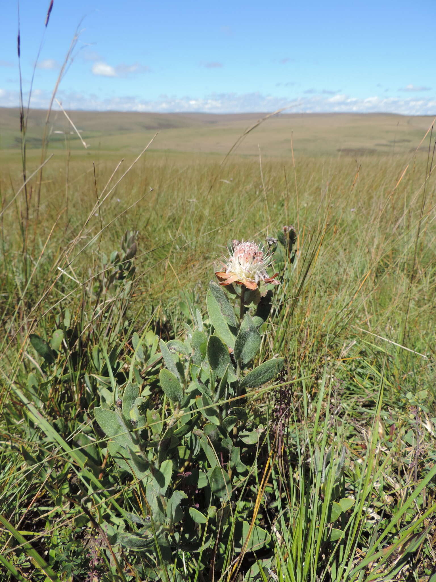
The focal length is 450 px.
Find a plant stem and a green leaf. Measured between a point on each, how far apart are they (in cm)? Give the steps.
Plant stem: at (241, 302), depth ≈ 45.3 cm
Green leaf: at (220, 320), depth ≈ 46.9 cm
Difference in the image plane ≈ 2.9 cm
Depth difference = 46.9 - 45.3 = 1.6 cm
Distance = √(difference in the image plane² + depth difference²) = √(2.9² + 1.6²) = 3.3 cm
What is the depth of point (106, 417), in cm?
44.5
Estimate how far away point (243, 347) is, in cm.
43.4
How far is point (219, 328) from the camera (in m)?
0.471
